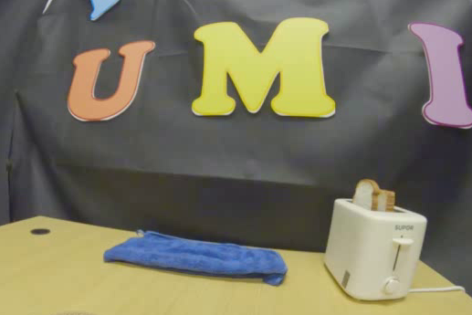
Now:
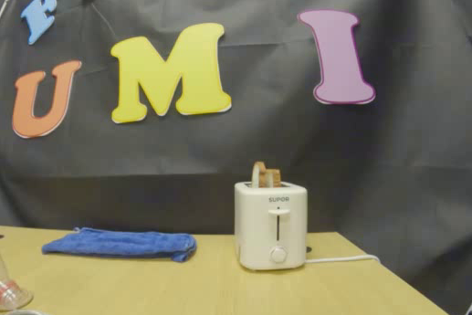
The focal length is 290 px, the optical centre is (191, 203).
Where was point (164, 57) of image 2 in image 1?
[259, 47]
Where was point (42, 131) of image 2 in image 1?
[104, 114]
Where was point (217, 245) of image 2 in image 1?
[308, 265]
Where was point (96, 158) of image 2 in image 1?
[170, 152]
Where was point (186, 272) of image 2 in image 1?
[286, 298]
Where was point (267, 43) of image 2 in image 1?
[373, 49]
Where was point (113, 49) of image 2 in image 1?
[197, 32]
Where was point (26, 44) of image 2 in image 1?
[87, 19]
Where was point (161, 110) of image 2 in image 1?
[252, 106]
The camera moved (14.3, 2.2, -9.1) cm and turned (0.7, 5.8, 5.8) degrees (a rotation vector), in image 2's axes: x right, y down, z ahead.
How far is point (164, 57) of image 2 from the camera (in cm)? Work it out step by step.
Same point in image 1: (259, 47)
Lens distortion: too large to triangulate
Estimated depth ≈ 75.5 cm
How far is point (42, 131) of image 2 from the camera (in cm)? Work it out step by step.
Same point in image 1: (104, 114)
Lens distortion: too large to triangulate
Estimated depth ≈ 90.1 cm
